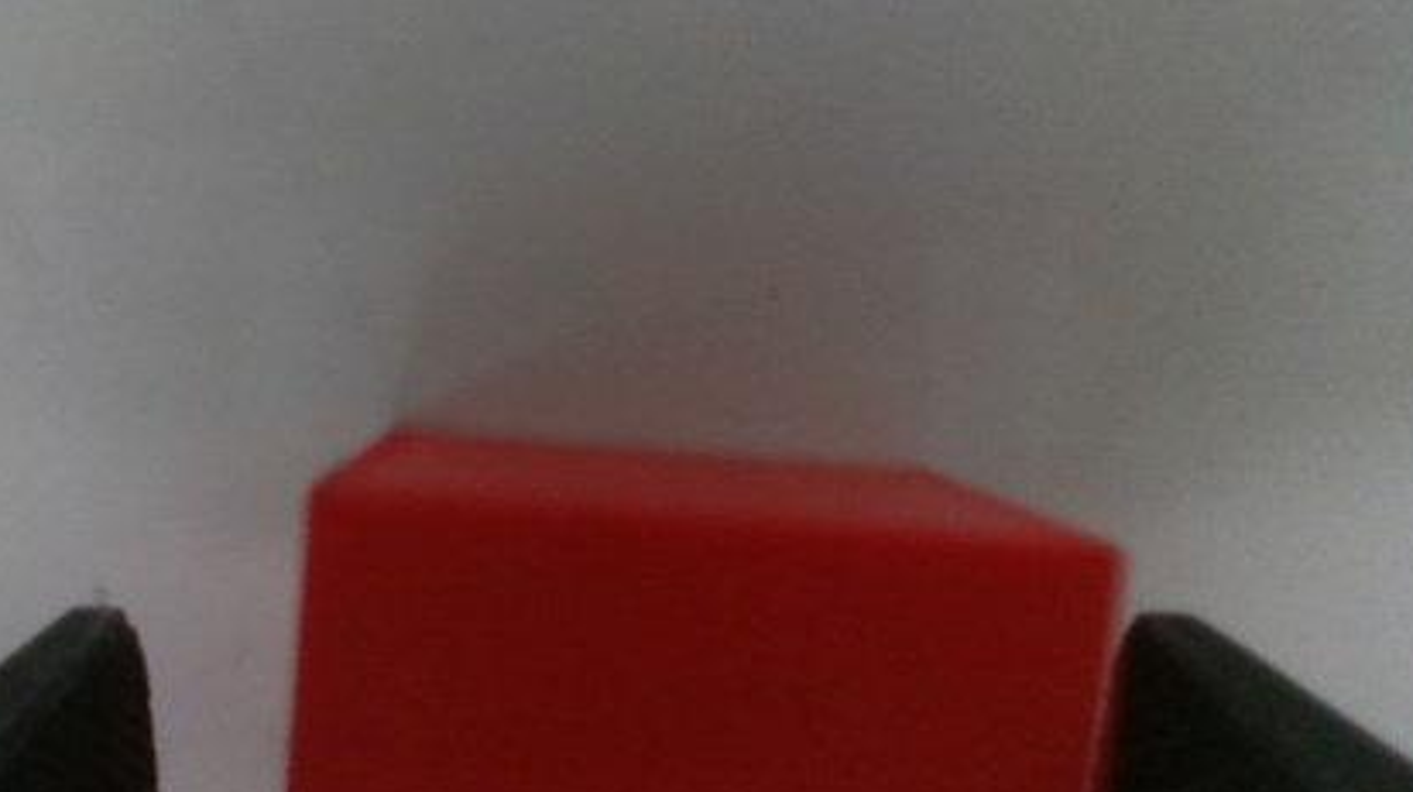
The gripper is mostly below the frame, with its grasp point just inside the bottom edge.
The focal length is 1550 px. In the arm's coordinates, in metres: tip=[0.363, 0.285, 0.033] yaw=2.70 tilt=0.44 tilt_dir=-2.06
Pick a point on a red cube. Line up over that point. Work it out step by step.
Red cube: pixel (704, 711)
Going straight down, the gripper lands at: (604, 759)
Gap right in the picture ≈ 0.006 m
Gap up in the picture ≈ 0.006 m
Picture right, in the arm's axes = (cos(yaw), sin(yaw)) = (cos(2.70), sin(2.70)) = (-0.904, 0.427)
Picture up, in the arm's axes = (-sin(yaw), cos(yaw)) = (-0.427, -0.904)
Move = gap right × picture right + gap up × picture up = 0.006 × (-0.904, 0.427) + 0.006 × (-0.427, -0.904) = (-0.008, -0.003) m
New position = tip + move = (0.363, 0.285) + (-0.008, -0.003) = (0.355, 0.282) m
Distance to move = √((-0.008)² + (-0.003)²) = 0.009 m
Lined up before the move (within 0.02 m)? 0.009 < 0.02, so yes
